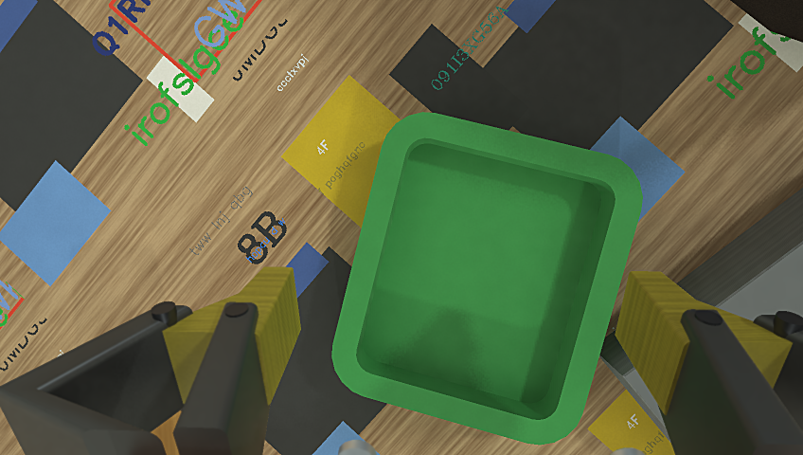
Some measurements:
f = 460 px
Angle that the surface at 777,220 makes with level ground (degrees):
90°
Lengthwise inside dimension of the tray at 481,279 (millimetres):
82mm
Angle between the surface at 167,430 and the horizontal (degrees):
90°
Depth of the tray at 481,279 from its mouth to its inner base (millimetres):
13mm
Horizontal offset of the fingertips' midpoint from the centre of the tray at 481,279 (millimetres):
10mm
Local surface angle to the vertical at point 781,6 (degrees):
0°
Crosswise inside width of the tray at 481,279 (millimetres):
70mm
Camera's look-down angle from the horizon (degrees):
85°
